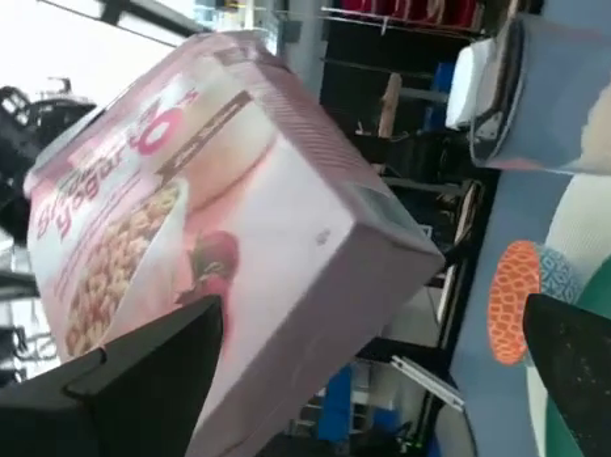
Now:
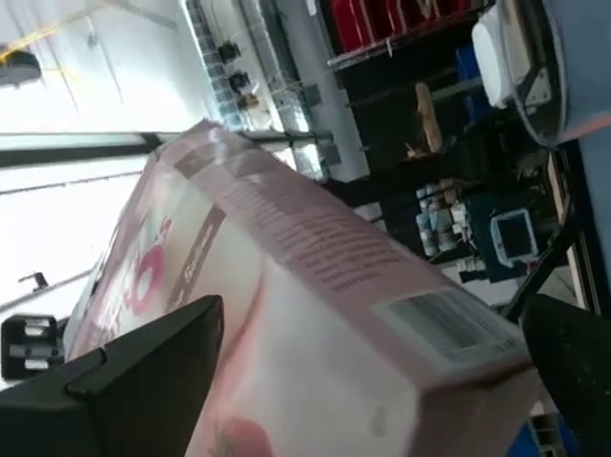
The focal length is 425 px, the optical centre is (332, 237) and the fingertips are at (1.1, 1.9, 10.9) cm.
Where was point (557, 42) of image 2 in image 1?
[517, 96]
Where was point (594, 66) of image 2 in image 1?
[531, 129]
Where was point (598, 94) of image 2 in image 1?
[526, 146]
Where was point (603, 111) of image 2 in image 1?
[525, 158]
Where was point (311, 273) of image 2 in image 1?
[309, 151]
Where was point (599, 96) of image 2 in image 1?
[527, 148]
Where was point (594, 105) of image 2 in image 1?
[521, 151]
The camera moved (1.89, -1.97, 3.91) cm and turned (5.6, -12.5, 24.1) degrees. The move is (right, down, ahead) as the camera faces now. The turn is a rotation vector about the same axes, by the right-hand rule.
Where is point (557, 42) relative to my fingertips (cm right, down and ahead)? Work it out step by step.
Match in image 1: (517, 96)
Lens distortion: small
With the camera's turn undone = (517, 96) rotated by (-5.6, 12.5, -24.1) degrees = (553, 40)
Parallax in x = 553 - 557 = -4 px, too small to triangulate
Depth: about 15.6 cm
Right of the camera: about 8.4 cm
Down from the camera: about -7.3 cm
Offset = (right, down, depth) - fingertips = (8.4, -7.3, 15.6) - (1.1, 1.9, 10.9) = (7.3, -9.2, 4.7) cm
Between the fingers? no
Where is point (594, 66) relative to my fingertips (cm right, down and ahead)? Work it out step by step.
Match in image 1: (531, 129)
Lens distortion: small, but the point shifts too little to triangulate reliably
Depth: about 15.8 cm
Right of the camera: about 9.9 cm
Down from the camera: about -6.5 cm
Offset = (right, down, depth) - fingertips = (9.9, -6.5, 15.8) - (1.1, 1.9, 10.9) = (8.8, -8.4, 4.9) cm
Between the fingers? no
